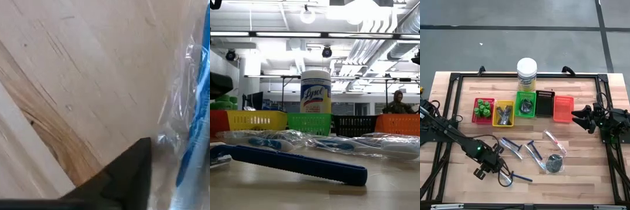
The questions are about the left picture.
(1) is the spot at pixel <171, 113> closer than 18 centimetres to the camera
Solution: yes
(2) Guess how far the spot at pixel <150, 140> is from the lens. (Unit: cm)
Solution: roughly 10.2 centimetres
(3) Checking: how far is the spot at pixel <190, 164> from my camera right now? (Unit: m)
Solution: roughly 0.095 metres
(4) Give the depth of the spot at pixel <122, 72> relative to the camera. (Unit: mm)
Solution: roughly 108 millimetres
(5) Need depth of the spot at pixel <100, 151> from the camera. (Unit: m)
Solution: roughly 0.111 metres
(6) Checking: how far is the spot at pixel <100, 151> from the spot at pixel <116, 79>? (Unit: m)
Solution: roughly 0.032 metres
